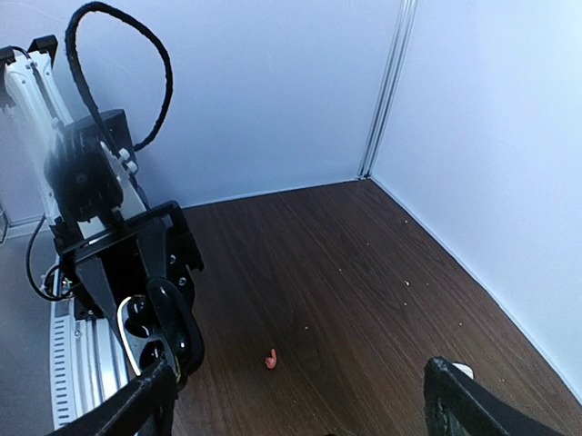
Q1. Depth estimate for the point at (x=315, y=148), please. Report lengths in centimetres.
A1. Approx. 82.4 cm.

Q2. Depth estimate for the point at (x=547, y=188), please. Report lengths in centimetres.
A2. Approx. 45.9 cm.

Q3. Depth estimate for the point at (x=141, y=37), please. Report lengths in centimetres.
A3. Approx. 45.9 cm.

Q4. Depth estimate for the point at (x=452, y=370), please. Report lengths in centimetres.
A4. Approx. 7.7 cm.

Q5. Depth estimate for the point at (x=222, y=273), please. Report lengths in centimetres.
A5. Approx. 54.0 cm.

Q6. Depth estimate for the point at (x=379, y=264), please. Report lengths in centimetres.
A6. Approx. 61.8 cm.

